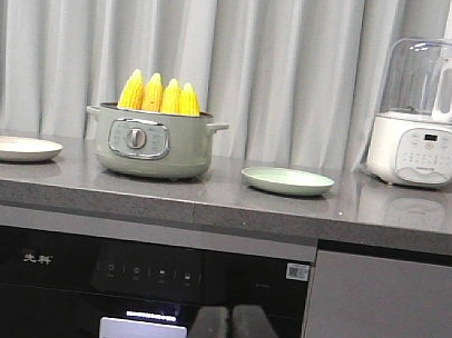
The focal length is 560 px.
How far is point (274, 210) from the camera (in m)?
0.980
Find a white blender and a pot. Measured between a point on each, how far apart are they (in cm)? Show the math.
White blender: pixel (414, 146), depth ≈ 134.7 cm
Pot: pixel (145, 143), depth ≈ 105.5 cm
Offset across the image ≈ 60.4 cm
Depth offset = 134.7 - 105.5 = 29.2 cm
Straight-line distance = sqrt(offset across the image^2 + depth offset^2) = sqrt(60.4^2 + 29.2^2) = 67.1 cm
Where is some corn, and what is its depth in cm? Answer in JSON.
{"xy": [172, 93], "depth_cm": 123.9}
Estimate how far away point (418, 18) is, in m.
1.520
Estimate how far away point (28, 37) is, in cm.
154.8
